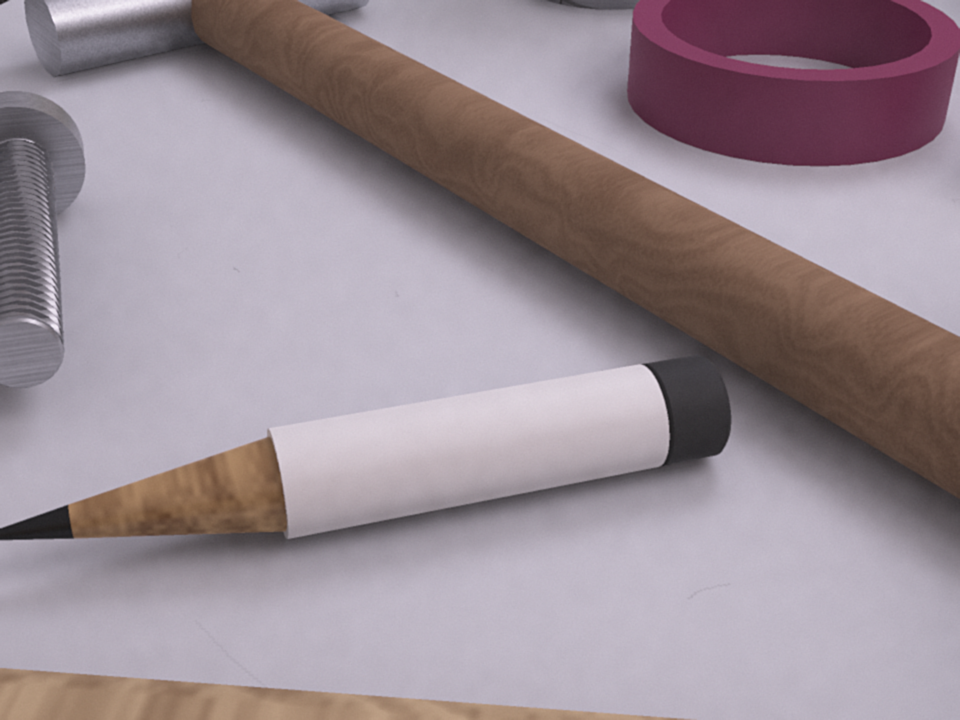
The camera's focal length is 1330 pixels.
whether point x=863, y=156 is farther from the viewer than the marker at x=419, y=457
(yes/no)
Yes

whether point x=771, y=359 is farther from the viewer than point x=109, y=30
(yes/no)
No

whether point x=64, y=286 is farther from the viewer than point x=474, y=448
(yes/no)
Yes

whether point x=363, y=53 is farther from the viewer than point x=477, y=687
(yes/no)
Yes

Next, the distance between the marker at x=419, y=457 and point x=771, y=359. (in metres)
About 0.074 m

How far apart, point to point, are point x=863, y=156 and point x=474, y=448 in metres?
About 0.181 m

